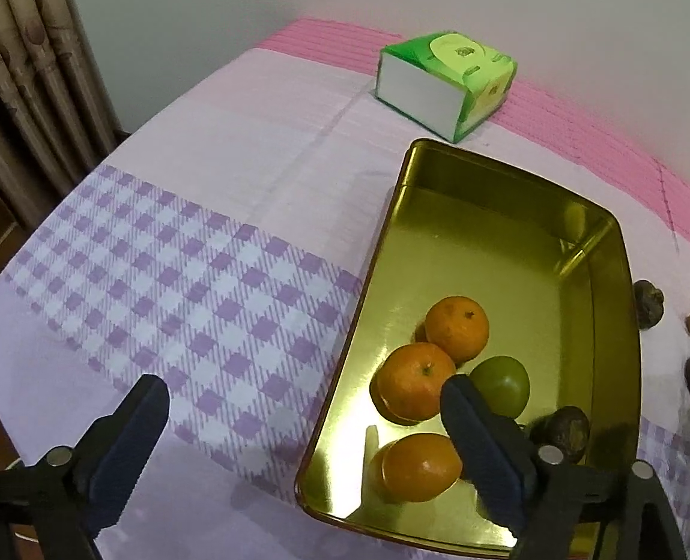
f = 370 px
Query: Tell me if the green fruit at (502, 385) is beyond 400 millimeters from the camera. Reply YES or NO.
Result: NO
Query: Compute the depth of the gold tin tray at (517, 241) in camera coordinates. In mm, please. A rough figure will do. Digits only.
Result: 263
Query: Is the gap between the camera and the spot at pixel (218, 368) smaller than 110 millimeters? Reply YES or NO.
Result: NO
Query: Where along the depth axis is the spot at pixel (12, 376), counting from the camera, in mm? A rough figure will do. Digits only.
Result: 172
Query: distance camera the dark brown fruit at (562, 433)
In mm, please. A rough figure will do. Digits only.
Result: 172
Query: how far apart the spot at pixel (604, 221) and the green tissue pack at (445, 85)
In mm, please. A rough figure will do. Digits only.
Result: 172
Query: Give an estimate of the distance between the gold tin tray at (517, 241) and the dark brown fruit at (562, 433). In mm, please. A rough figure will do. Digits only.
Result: 147
